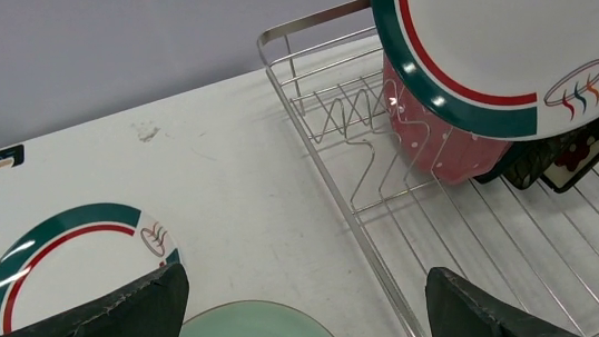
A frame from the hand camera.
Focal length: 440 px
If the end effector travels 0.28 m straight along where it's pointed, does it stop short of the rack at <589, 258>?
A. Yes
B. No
B

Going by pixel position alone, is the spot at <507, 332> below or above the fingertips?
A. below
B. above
A

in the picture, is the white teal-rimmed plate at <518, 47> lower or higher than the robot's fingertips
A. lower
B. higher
B

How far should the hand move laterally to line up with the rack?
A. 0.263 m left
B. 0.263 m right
B

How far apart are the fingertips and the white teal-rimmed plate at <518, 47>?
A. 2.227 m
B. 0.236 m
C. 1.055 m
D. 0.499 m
B

